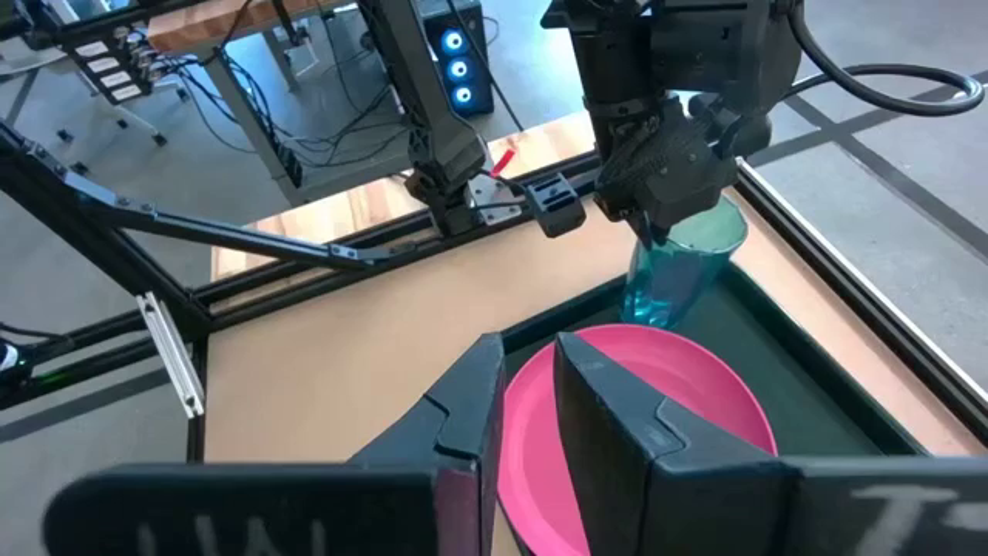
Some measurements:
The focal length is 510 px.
- the cup at x=676, y=267 less than 30 cm from the end effector fingertips
= no
